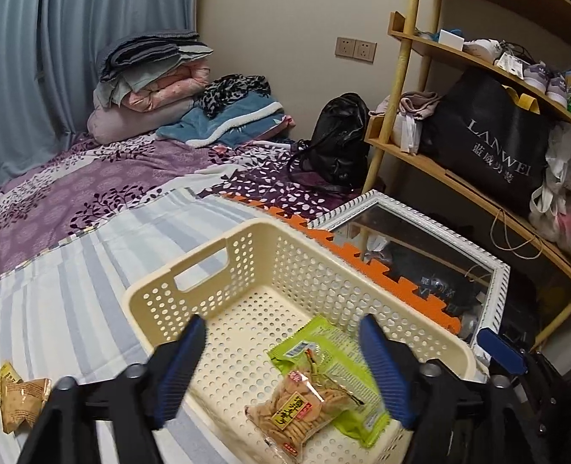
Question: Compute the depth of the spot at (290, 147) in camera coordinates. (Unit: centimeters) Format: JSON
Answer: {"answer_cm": 106}

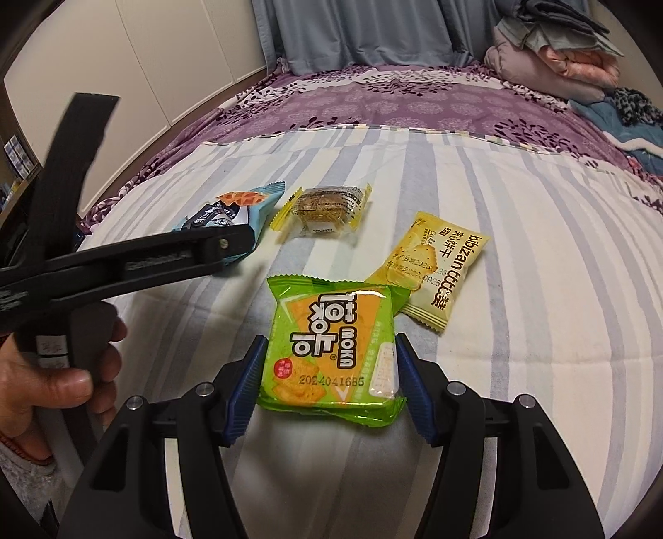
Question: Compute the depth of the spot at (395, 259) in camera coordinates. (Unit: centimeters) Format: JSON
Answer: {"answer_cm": 15}

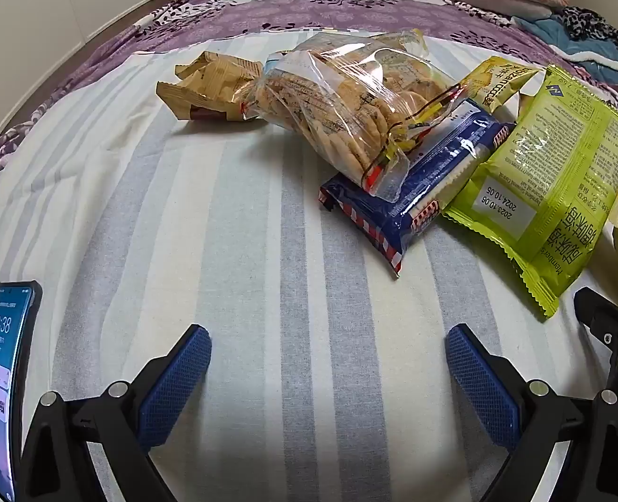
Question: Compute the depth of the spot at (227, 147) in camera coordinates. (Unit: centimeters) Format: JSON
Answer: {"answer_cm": 17}

